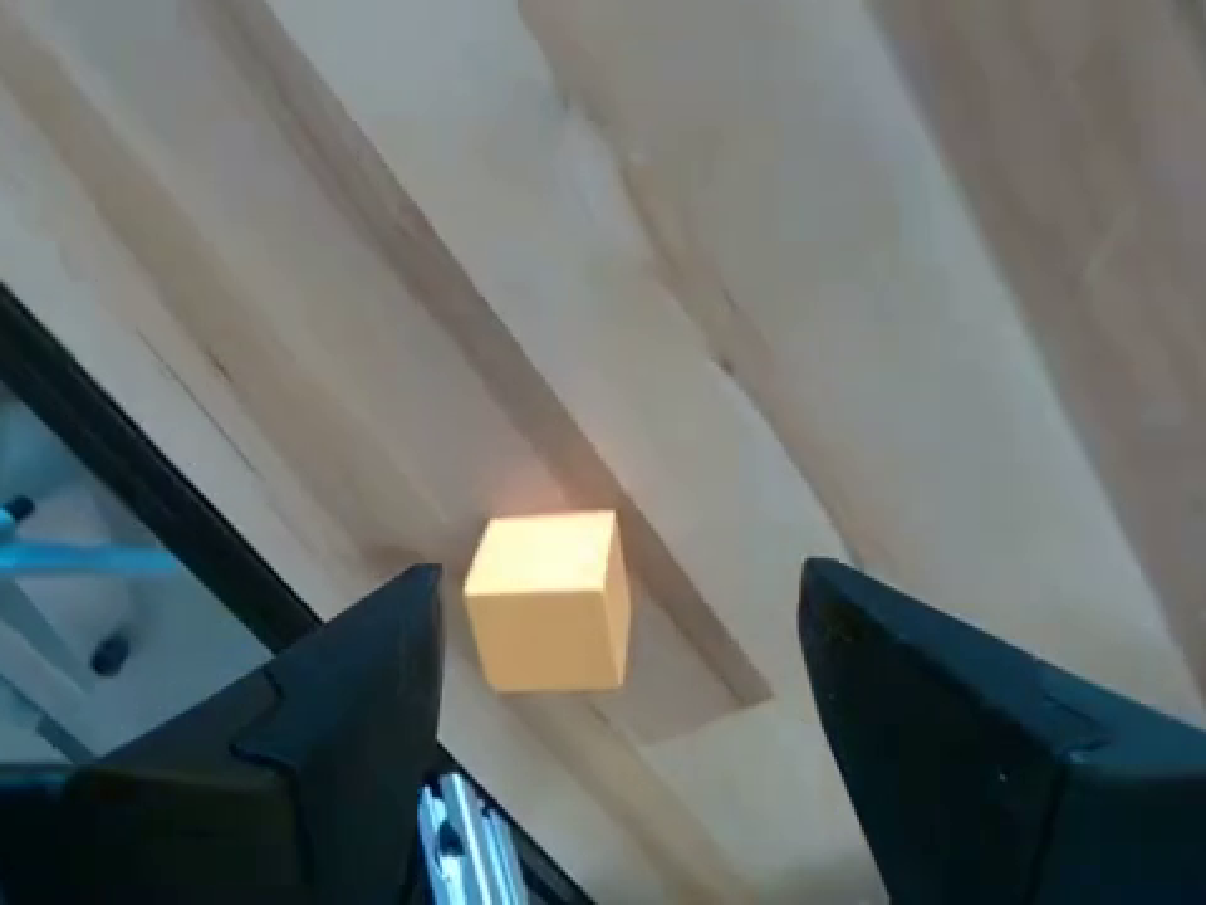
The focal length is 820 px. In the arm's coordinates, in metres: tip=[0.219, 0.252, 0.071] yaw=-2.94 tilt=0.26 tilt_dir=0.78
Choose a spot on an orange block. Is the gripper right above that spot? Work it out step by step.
Orange block: pixel (548, 599)
Spot straight below the gripper: (681, 365)
Offset right in the image ≈ -0.022 m
Offset up in the image ≈ -0.043 m
Image right, in the arm's axes = (cos(yaw), sin(yaw)) = (cos(-2.94), sin(-2.94)) = (-0.980, -0.200)
Image up, in the arm's axes = (-sin(yaw), cos(yaw)) = (0.200, -0.980)
Move = offset right × image right + offset up × image up = -0.022 × (-0.980, -0.200) + (-0.043) × (0.200, -0.980) = (0.013, 0.047) m
Target = tip + move = (0.219, 0.252) + (0.013, 0.047) = (0.232, 0.299) m
Distance to move = √(0.013² + 0.047²) = 0.049 m
Lined up (within 0.02 m)? 0.049 ≥ 0.02, so no
